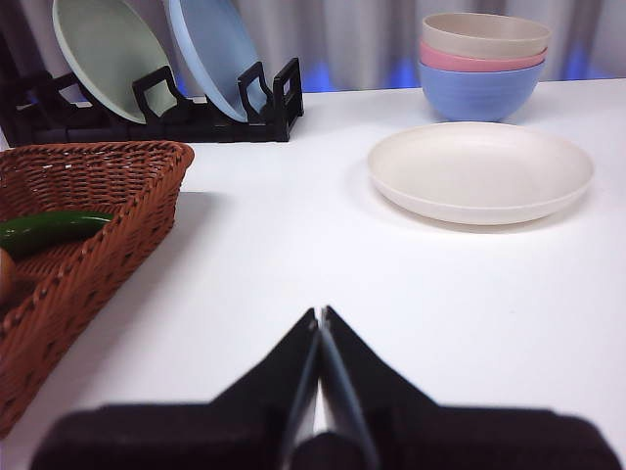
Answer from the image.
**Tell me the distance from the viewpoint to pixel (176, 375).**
Roughly 26.1 centimeters.

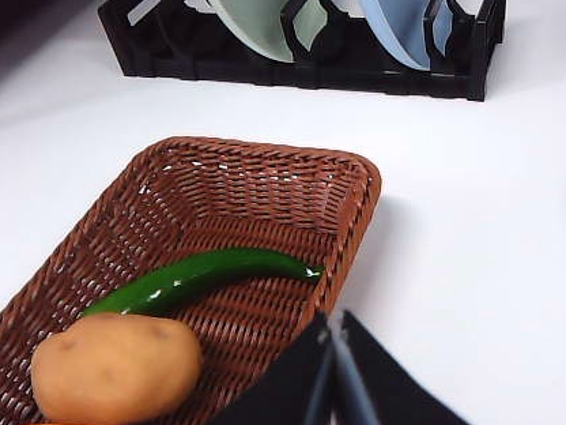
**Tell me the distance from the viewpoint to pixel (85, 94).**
Roughly 69.8 centimeters.

